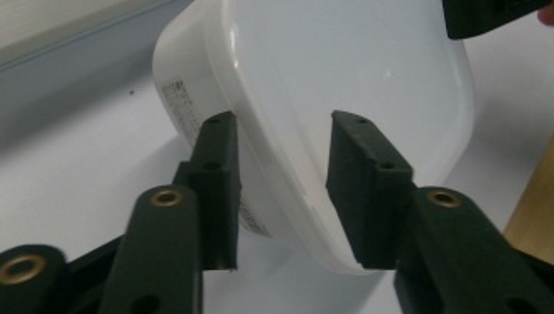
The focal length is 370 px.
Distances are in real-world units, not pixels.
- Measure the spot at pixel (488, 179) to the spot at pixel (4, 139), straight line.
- About 10.9 inches apart.
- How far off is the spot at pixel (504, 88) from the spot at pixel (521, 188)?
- 3.7 inches or so.
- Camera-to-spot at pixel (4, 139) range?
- Somewhere near 6.3 inches.
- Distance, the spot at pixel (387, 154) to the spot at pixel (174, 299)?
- ~2.1 inches
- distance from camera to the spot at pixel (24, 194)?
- It's about 6.0 inches away.
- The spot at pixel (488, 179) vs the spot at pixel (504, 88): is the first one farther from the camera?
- nope
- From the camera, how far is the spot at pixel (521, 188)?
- I'd say 9.9 inches.
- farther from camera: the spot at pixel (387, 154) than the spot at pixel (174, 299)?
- yep
